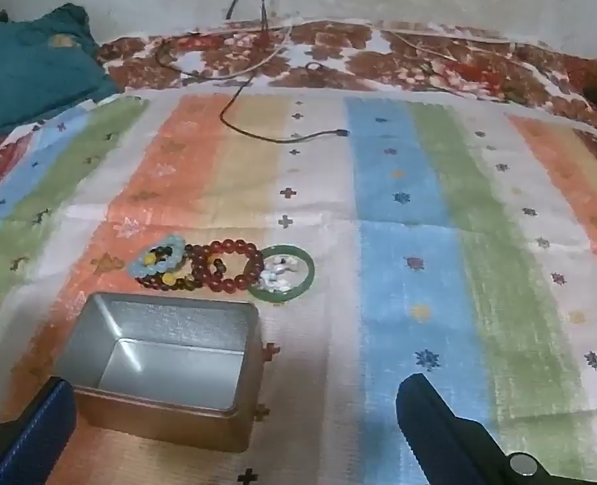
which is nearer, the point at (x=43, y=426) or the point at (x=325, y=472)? point at (x=43, y=426)
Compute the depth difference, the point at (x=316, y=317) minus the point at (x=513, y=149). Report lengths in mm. -255
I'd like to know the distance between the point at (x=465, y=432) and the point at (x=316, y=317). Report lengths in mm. 284
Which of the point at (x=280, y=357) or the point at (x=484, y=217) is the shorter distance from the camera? point at (x=280, y=357)
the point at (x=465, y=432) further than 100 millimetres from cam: No
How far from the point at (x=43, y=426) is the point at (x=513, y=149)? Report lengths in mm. 726
